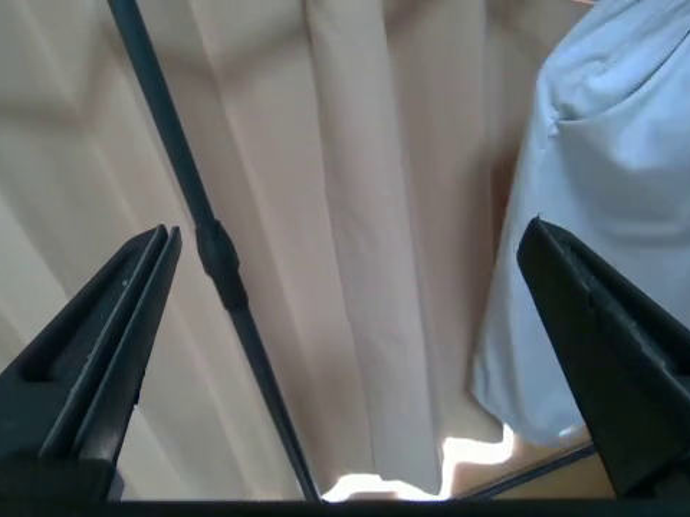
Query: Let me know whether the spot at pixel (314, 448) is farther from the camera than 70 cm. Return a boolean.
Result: true
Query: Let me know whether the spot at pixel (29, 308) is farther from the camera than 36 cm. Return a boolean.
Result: true
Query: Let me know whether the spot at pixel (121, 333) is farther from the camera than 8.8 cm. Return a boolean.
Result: true
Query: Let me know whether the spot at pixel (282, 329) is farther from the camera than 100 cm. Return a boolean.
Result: false
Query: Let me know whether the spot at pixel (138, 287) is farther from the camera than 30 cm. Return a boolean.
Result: false
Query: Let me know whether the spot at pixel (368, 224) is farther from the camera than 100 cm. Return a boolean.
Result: false
